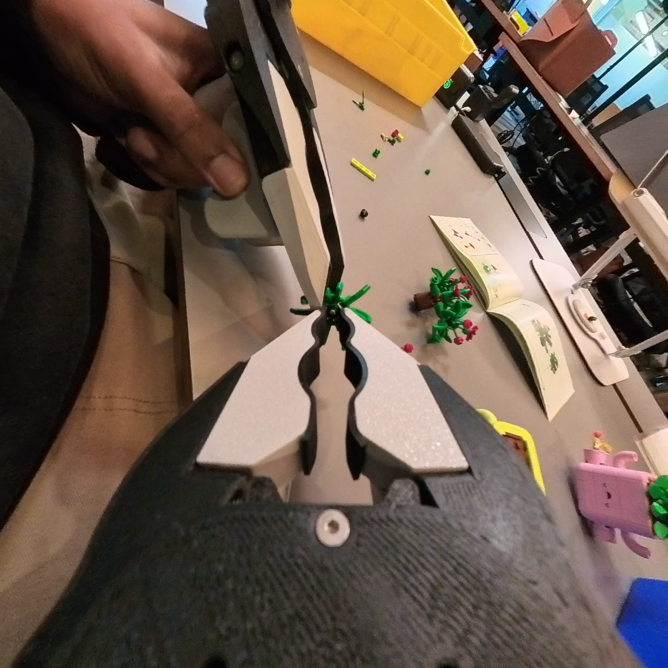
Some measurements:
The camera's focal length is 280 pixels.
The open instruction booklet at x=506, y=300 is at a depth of 349 millimetres.
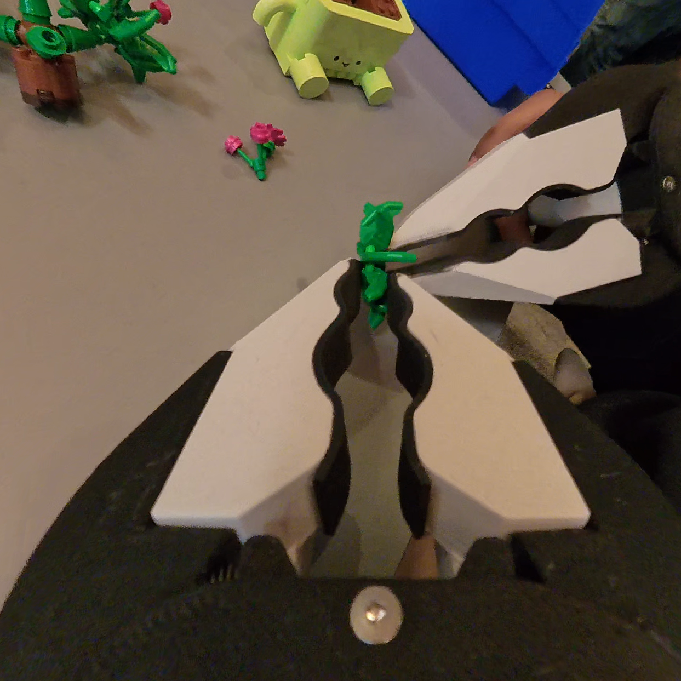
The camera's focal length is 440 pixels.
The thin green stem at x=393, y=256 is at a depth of 141 millimetres.
